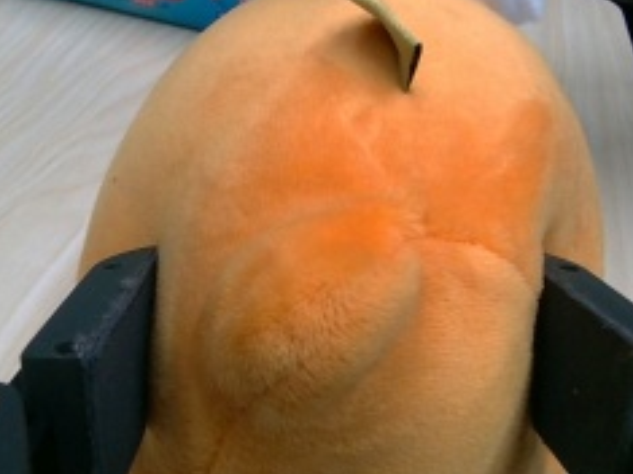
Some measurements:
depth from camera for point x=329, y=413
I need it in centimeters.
6.6 cm

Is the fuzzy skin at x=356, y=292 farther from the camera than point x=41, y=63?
nope

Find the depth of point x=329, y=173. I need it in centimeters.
7.4 cm

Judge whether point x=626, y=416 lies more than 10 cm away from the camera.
nope

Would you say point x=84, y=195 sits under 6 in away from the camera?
nope

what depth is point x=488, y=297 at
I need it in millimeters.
73 mm

